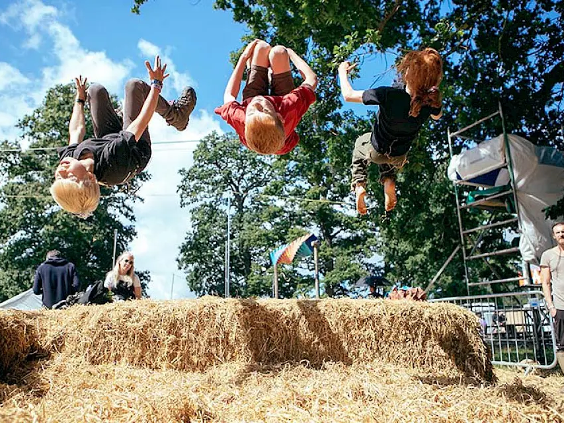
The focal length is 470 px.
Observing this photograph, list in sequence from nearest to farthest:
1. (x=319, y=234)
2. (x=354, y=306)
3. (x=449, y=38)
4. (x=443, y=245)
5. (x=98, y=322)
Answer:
(x=98, y=322), (x=354, y=306), (x=449, y=38), (x=443, y=245), (x=319, y=234)

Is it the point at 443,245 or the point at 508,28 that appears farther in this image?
the point at 443,245

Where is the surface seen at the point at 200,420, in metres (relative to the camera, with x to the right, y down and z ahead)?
(-0.42, 1.07, 2.38)

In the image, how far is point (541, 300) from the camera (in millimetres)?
6050

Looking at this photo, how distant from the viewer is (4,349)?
346 cm

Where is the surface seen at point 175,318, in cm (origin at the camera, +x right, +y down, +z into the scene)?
(-96, 97, 418)

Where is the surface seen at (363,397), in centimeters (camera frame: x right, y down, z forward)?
(48, 109, 274)

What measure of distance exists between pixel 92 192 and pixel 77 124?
0.72 metres

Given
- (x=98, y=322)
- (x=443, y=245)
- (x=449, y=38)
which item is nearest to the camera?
(x=98, y=322)

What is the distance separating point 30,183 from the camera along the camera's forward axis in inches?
813

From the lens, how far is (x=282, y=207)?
26.6m

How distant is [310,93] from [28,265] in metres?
20.7

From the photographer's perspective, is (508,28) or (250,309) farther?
(508,28)

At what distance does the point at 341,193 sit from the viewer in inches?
795

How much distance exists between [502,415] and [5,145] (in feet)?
77.4

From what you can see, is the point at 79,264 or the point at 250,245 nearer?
the point at 79,264

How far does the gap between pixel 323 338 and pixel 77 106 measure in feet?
10.1

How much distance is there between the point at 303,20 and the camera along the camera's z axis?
765 cm

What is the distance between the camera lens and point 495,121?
8.05 metres

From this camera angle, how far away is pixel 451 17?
7.89m

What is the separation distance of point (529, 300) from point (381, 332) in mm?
2611

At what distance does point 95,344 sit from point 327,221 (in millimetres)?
21438

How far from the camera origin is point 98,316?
159 inches
